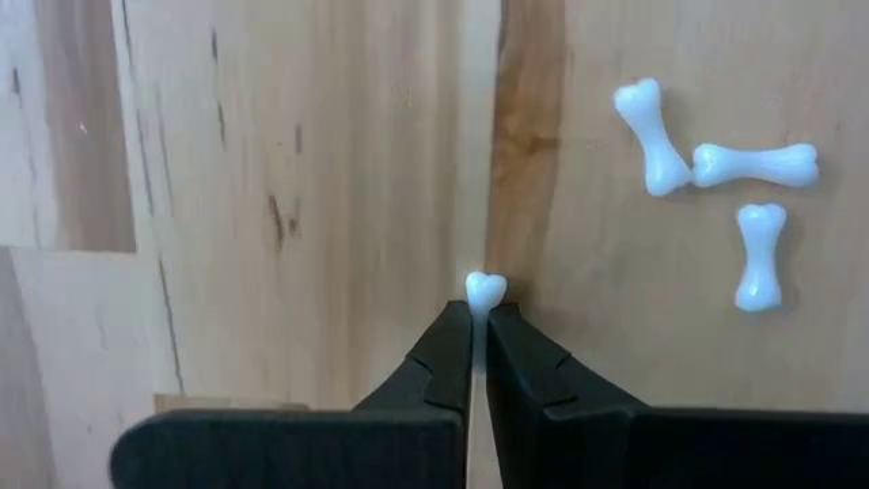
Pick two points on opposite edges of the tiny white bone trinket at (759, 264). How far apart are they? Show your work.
True span ≈ 2.4 cm
Endpoints: (758, 312), (762, 206)
Span in the image = √((762 − 758)² + (312 − 206)²) = 106 px
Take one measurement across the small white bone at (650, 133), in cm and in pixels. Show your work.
True span ≈ 2.4 cm
Endpoints: (633, 85), (672, 191)
Span in the image = √((672 − 633)² + (191 − 85)²) = 113 px
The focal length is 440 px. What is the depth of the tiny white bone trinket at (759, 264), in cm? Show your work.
Distance = focal length × true span ÷ span in the image = 440 × 2.4 ÷ 106 = 10.0 cm
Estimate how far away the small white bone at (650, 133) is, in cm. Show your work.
Distance = focal length × true span ÷ span in the image = 440 × 2.4 ÷ 113 = 9.3 cm
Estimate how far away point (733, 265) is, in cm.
9.8
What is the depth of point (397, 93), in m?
0.095
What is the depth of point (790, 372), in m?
0.103
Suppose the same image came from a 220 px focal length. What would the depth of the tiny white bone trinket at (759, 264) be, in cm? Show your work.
Distance = focal length × true span ÷ span in the image = 220 × 2.4 ÷ 106 = 5.0 cm
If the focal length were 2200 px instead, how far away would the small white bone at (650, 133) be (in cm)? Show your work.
Distance = focal length × true span ÷ span in the image = 2200 × 2.4 ÷ 113 = 46.7 cm
